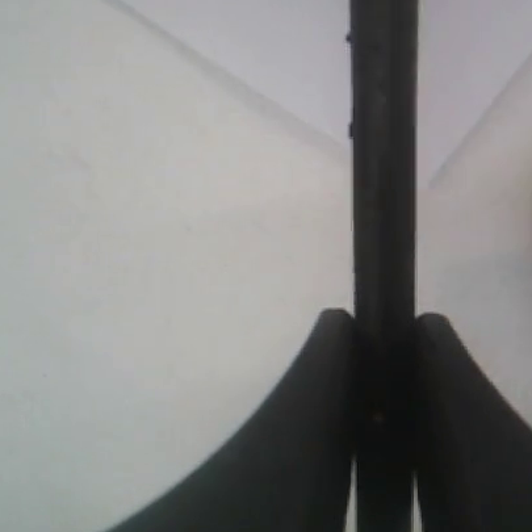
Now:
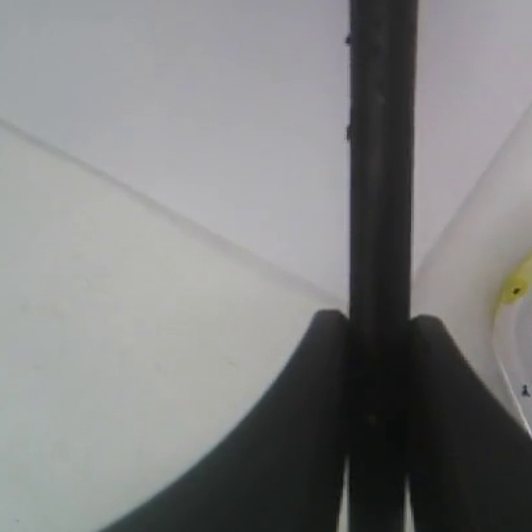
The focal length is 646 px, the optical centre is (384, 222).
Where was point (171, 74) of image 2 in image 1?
out of view
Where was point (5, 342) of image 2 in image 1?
[17, 174]
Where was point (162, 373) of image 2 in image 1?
[179, 221]
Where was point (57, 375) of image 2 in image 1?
[71, 213]
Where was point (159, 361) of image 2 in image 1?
[177, 208]
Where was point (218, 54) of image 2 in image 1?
out of view
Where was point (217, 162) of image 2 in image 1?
out of view
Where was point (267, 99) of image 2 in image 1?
out of view
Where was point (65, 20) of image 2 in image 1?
out of view
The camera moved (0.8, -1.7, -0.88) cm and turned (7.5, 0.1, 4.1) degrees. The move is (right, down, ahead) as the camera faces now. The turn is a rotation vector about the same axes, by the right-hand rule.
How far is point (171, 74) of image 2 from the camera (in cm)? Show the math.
Same point in image 1: out of view, so can't triangulate
Depth by eye ~ 17.4 cm
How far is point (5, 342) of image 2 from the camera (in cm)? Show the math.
Same point in image 1: (17, 174)
Lens distortion: small
Without the rotation = (17, 174) rotated by (-7.5, -0.1, -4.1) degrees = (15, 285)
Shift in y = 285 - 342 = -57 px
Pixels from centre = 285 - 222 = 63 px
Depth = (focal length * move down - pixels from centre * move ahead) / shift = (646 * (-1.7) - 63 * (-0.88)) / (-57) = (-1098.2 - (-55.44)) / (-57) = -1042.76 / (-57) = 18.3 cm
